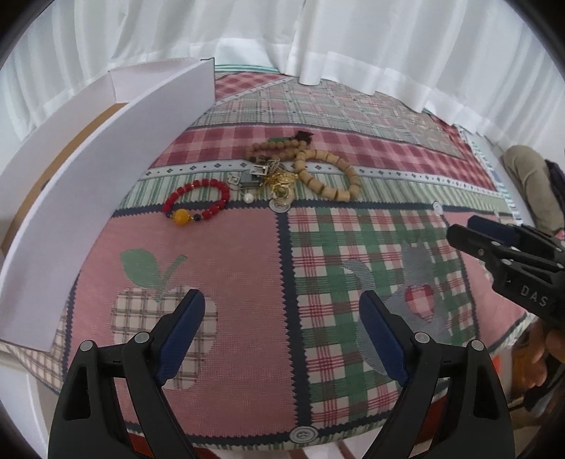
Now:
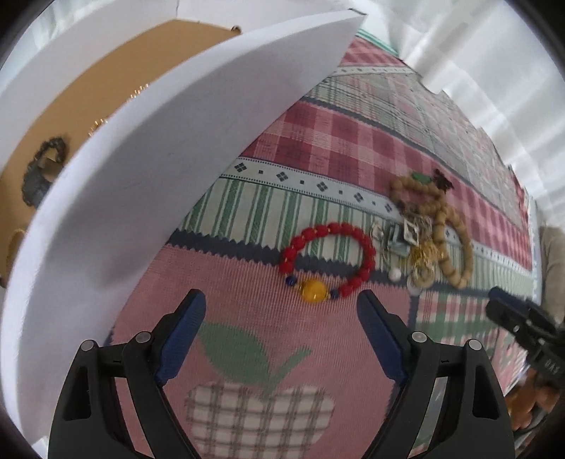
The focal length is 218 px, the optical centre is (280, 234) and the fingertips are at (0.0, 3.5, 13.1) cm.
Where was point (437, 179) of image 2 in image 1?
[297, 136]
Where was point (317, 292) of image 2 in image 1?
[182, 216]
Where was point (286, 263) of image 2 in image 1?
[167, 207]
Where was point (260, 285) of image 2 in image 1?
[154, 223]
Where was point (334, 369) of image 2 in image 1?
[205, 268]
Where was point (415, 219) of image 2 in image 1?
[266, 162]
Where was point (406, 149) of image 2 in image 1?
[266, 129]
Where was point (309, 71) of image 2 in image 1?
[179, 113]
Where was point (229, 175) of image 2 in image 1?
[142, 178]
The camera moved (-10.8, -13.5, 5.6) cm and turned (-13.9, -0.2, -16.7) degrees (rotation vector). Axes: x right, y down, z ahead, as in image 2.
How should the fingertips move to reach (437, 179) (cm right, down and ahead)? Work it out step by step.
In image 1: (297, 136)
Lens distortion: noticeable, but triangulation still works here
Without the rotation = (297, 136) rotated by (13.9, 0.2, 16.7) degrees = (341, 75)
Parallax in y = 75 - 179 = -104 px
Pixels from centre = 75 - 234 = -159 px
Depth = (focal length × move down - pixels from centre × move ahead) / parallax = (218 × (-13.5) - (-159) × 5.6) / (-104) = (-2943 - (-890.4)) / (-104) = -2052.6 / (-104) = 19.7 cm
Right of the camera ≈ 18.0 cm
Down from the camera ≈ -6.3 cm
From the fingertips = (right, down, depth) - fingertips = (18.0, -6.3, 19.7) - (0.0, 3.5, 13.1) = (18.0, -9.8, 6.6) cm
If I closed now, would that point be between the fingertips? no
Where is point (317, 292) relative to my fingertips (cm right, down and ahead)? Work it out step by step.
In image 1: (182, 216)
Lens distortion: small
Without the rotation = (182, 216) rotated by (13.9, 0.2, 16.7) degrees = (194, 131)
Parallax in y = 131 - 292 = -161 px
Pixels from centre = 131 - 234 = -103 px
Depth = (focal length × move down - pixels from centre × move ahead) / parallax = (218 × (-13.5) - (-103) × 5.6) / (-161) = (-2943 - (-576.8)) / (-161) = -2366.2 / (-161) = 14.7 cm
Right of the camera ≈ 2.6 cm
Down from the camera ≈ 4.1 cm
From the fingertips = (right, down, depth) - fingertips = (2.6, 4.1, 14.7) - (0.0, 3.5, 13.1) = (2.6, 0.6, 1.6) cm
If I closed now, would that point be between the fingertips? maybe
